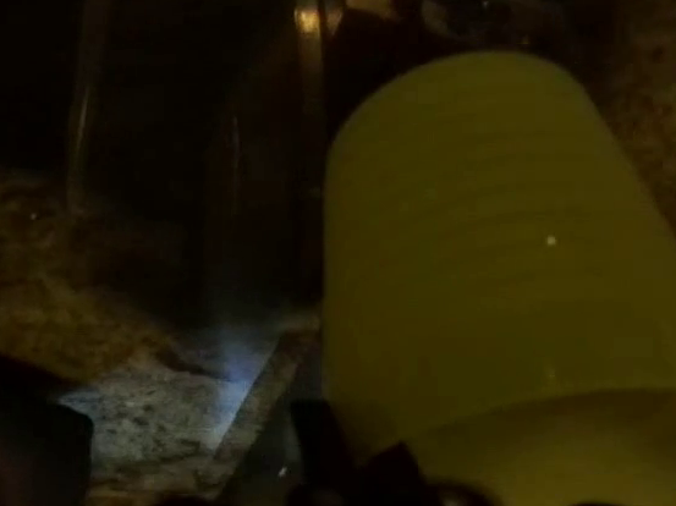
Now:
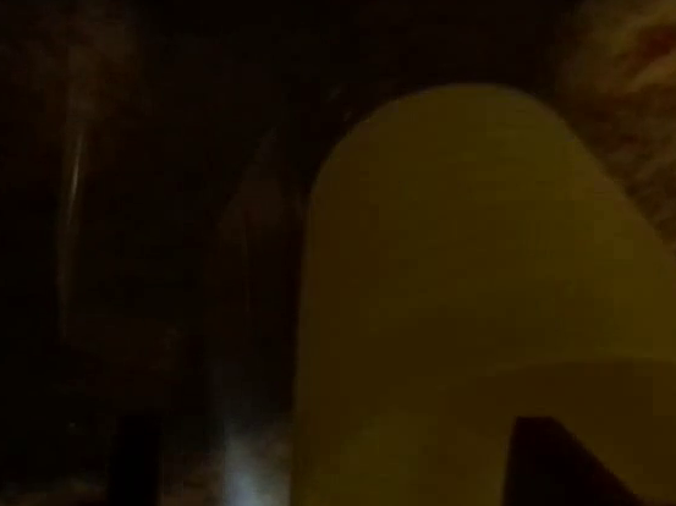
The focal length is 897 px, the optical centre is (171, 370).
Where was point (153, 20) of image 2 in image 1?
out of view
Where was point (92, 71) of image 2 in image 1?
out of view
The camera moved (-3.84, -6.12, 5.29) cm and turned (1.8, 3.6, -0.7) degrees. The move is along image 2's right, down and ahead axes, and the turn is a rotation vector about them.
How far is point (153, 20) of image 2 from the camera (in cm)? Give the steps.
Match in image 1: out of view, so can't triangulate
Depth ≈ 17.1 cm
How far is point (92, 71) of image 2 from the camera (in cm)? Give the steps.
Match in image 1: out of view, so can't triangulate
Depth ≈ 17.9 cm
